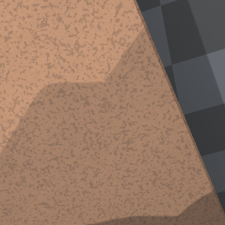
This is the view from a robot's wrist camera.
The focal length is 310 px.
The camera sees the spot at pixel 136,96 at a depth of 8.8 centimeters.
The spot at pixel 199,218 is at a depth of 11.0 centimeters.
The actual distance between the spot at pixel 47,22 and the spot at pixel 136,96 is close to 3.2 centimeters.
The z-distance from the camera to the spot at pixel 70,217 is 10.3 centimeters.
The spot at pixel 185,134 sits 9.5 centimeters from the camera.
